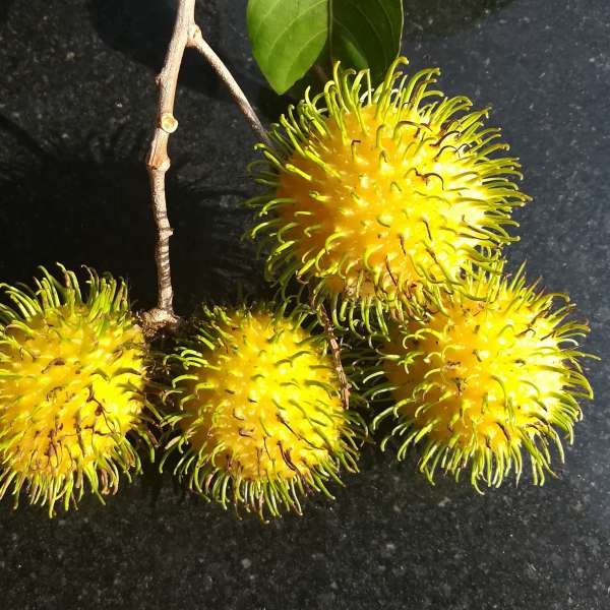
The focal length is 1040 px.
Prompt: Check the length of the brown twig near (228,81). Answer in cm. Return JSON.
Response: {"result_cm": 3.2}

Prompt: need width of the rambutan fruit near (381,189)
Answer in cm. Return JSON.
Response: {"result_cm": 5.6}

Prompt: Work out whether the rambutan fruit near (381,189) or the brown twig near (228,81) is the more distant one. Return JSON.
Response: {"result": "brown twig"}

Prompt: Estimate the distance from the camera to the fruit stem near (336,356). Answer in cm. Return JSON.
Response: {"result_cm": 24.3}

